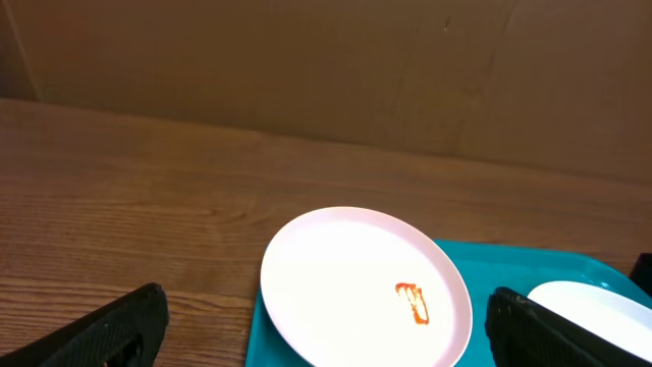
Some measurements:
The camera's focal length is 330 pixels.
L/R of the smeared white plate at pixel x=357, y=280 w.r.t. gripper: Right
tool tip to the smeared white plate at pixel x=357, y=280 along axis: 7 inches
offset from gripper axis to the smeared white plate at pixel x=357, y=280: Right 1 inch, down 6 inches
